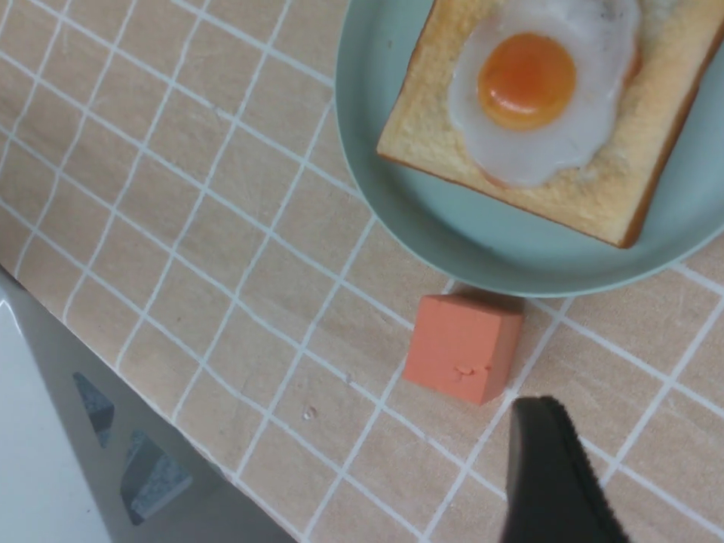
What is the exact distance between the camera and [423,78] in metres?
0.295

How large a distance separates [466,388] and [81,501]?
1.162 feet

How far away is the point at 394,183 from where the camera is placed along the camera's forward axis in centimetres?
31.0

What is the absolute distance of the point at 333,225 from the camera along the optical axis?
330 millimetres

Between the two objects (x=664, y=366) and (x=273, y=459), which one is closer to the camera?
(x=664, y=366)

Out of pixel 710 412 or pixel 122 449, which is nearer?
pixel 710 412

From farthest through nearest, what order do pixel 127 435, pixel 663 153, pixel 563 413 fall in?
1. pixel 127 435
2. pixel 663 153
3. pixel 563 413

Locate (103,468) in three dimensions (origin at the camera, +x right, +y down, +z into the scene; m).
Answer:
(-0.187, 0.143, 0.501)

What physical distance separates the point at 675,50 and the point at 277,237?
0.194 m

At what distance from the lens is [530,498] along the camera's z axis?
8.6 cm

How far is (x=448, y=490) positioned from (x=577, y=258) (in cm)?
11.6

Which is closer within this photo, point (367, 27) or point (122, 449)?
point (367, 27)

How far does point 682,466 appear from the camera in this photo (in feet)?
0.852

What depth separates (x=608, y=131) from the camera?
0.842ft

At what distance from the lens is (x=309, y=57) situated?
0.341 metres

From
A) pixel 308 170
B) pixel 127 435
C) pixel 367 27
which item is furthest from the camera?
pixel 127 435

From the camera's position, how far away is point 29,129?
16.88 inches

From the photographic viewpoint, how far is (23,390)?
0.450 meters

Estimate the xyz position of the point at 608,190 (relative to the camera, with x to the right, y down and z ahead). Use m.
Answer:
(0.093, -0.031, 0.258)

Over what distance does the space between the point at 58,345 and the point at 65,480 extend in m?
0.108

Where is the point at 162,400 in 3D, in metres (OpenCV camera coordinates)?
(-0.109, 0.071, 0.376)

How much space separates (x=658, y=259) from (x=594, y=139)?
51mm

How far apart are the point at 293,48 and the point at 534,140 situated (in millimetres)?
142
